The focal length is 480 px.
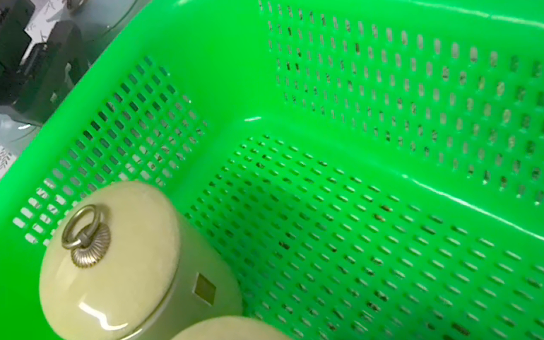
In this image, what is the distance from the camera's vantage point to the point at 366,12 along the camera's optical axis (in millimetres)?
235

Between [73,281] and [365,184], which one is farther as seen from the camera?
[365,184]

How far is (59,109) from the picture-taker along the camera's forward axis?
27.4 cm

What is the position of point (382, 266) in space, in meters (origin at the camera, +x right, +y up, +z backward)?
(0.054, -0.048, -0.265)

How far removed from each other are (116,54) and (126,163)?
0.064 meters

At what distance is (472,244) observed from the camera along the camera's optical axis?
257 mm

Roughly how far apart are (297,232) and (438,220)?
0.073 m

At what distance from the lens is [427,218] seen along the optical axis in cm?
27.0

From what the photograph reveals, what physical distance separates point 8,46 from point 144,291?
0.571 ft

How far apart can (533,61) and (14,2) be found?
0.870 ft

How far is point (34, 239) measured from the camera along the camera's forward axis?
0.266 m

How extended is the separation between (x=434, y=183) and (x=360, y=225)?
0.042 meters

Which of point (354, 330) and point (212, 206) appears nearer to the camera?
point (354, 330)

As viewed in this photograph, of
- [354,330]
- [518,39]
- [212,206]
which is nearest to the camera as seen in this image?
[518,39]

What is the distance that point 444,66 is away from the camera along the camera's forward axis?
225 millimetres

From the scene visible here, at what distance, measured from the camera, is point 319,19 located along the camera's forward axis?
0.256 meters

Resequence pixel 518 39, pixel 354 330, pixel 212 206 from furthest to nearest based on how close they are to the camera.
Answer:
pixel 212 206
pixel 354 330
pixel 518 39

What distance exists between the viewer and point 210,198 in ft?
1.068

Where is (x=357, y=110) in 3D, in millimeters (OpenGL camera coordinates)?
(43, 29, -281)

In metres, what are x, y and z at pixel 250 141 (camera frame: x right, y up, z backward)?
(-0.018, 0.018, -0.342)

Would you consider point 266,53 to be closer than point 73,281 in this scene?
No

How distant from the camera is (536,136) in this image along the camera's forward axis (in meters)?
0.219
